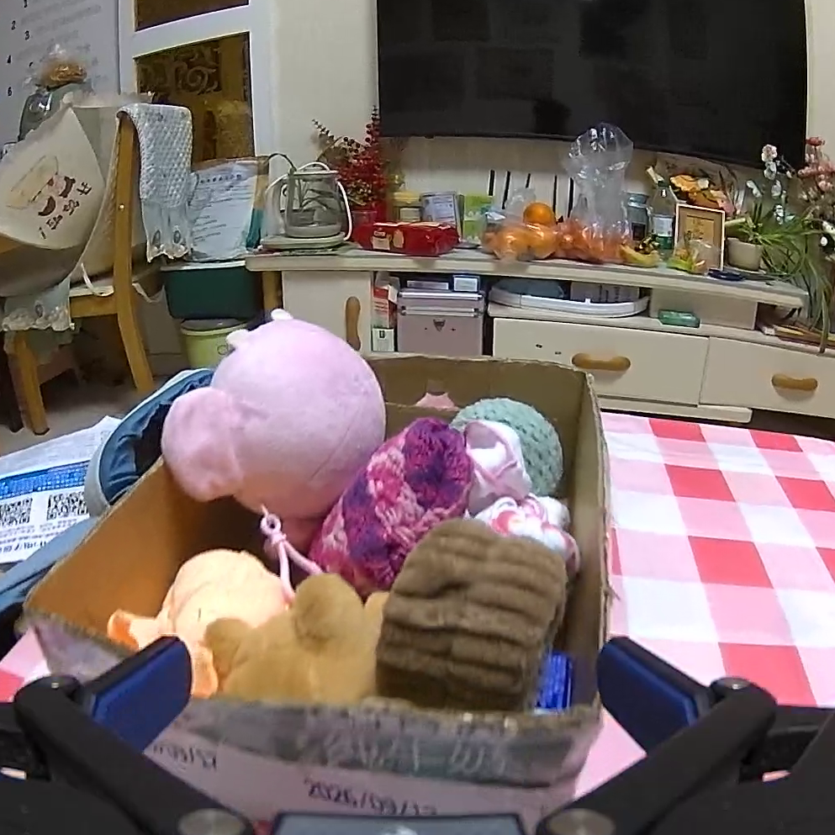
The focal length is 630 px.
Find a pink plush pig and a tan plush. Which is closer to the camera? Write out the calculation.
Pink plush pig: pixel (291, 417), depth ≈ 28.5 cm
Tan plush: pixel (314, 652), depth ≈ 19.6 cm
Depths: 19.6 < 28.5
Answer: tan plush
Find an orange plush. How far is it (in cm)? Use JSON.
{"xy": [216, 583], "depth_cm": 26.1}
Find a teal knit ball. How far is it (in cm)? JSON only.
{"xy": [543, 455], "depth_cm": 36.9}
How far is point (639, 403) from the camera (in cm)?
142.3
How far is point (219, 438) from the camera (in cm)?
28.4
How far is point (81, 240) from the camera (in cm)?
128.7
